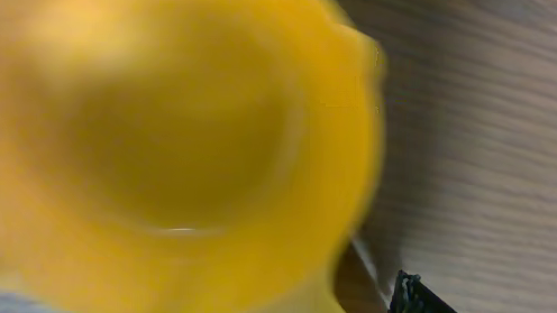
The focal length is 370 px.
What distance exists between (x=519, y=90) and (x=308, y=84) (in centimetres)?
5.7

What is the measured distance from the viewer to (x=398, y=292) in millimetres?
88

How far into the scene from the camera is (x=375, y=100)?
89 millimetres

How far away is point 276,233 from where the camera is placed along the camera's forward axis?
0.086 meters

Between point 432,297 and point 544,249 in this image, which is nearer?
point 432,297

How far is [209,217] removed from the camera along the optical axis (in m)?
0.090

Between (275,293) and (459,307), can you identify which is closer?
(275,293)

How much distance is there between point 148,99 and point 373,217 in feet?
0.209

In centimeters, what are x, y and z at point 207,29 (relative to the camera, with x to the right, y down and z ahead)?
(-1.6, -2.8, 8.4)

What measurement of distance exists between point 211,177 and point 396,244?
0.177ft

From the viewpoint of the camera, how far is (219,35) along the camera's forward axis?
0.085m

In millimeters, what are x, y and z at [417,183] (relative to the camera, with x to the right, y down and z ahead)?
(38, 7, 96)

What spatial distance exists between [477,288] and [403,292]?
0.134 ft

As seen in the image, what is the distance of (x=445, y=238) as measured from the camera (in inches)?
3.96

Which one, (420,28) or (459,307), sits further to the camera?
(459,307)

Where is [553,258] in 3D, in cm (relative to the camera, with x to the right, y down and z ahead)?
(8.7, 3.2, 10.7)

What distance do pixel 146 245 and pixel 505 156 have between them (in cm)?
9.7

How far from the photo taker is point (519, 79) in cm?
9.1

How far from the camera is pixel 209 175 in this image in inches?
3.56

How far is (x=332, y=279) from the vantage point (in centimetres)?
10.0

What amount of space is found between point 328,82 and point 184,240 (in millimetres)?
51
